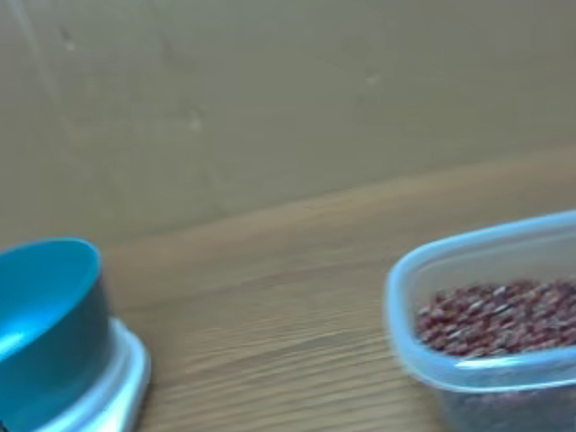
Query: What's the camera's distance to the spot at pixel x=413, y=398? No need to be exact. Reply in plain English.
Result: From the viewpoint of this photo, the spot at pixel x=413, y=398 is 33 centimeters away.
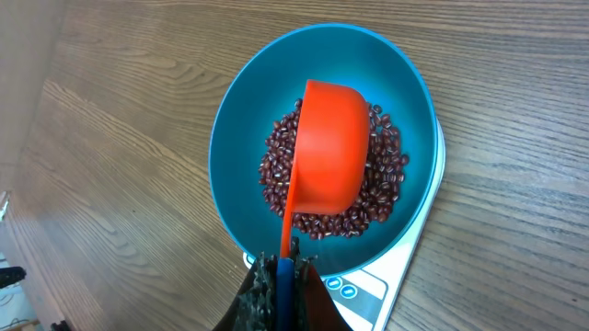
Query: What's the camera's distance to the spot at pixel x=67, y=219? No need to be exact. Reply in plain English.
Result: From the viewpoint of this photo, the spot at pixel x=67, y=219 is 57 centimeters away.
